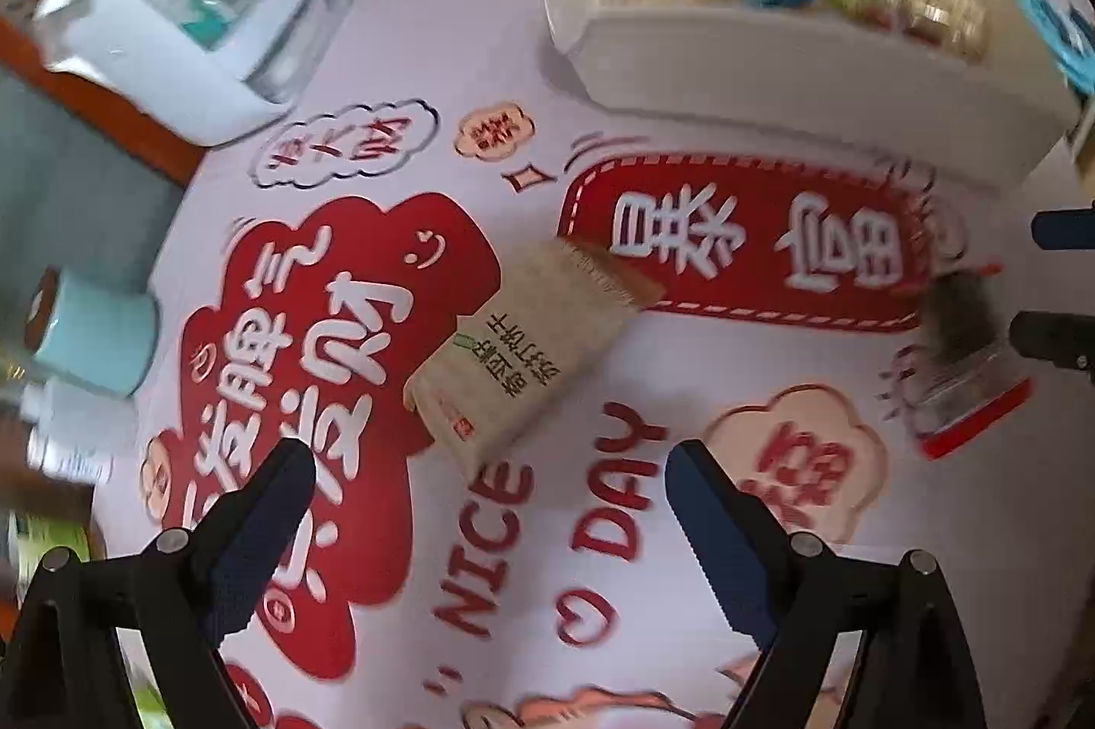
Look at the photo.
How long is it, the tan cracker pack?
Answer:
Around 12.5 cm.
